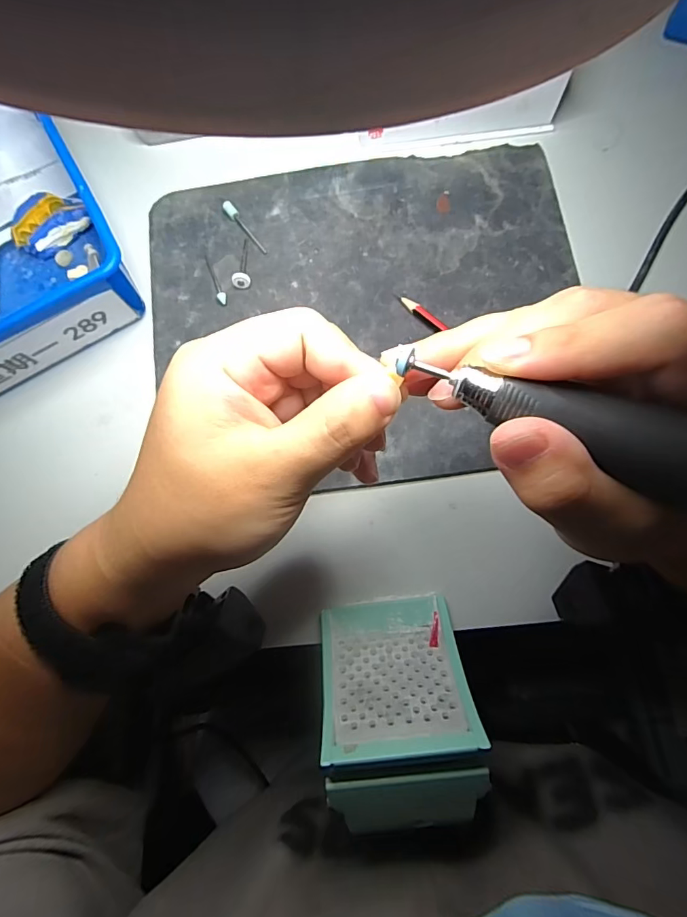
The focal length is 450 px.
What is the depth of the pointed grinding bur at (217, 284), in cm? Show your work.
Endpoints: (207, 255), (222, 306)
Real size ≈ 3.8 cm
Apparent size = √((222 - 207)² + (306 - 255)²) = 53 px
Distance from the camera = focal length · real size / apparent size = 450 · 3.8 / 53 = 32.3 cm
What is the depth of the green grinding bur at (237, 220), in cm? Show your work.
Endpoints: (223, 202), (266, 254)
Real size ≈ 4.9 cm
Apparent size = √((266 - 223)² + (254 - 202)²) = 67 px
Distance from the camera = focal length · real size / apparent size = 450 · 4.9 / 67 = 32.9 cm
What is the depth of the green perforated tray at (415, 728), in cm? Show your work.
Endpoints: (407, 596), (407, 829)
Real size ≈ 12.0 cm
Apparent size = 829 - 596 = 233 px
Distance from the camera = focal length · real size / apparent size = 450 · 12.0 / 233 = 23.2 cm
